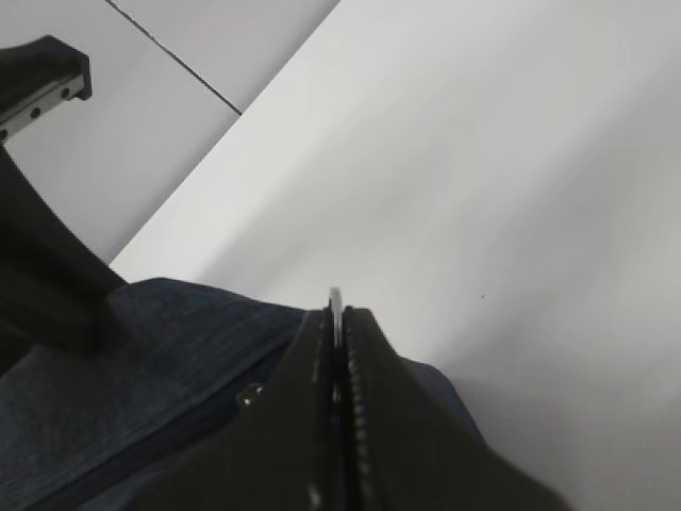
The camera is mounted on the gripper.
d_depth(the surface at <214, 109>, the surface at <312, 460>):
71.2 centimetres.
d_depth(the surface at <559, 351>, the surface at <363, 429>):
17.6 centimetres.
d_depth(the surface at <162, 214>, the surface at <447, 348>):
47.6 centimetres.
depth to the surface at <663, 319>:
22.6 centimetres.
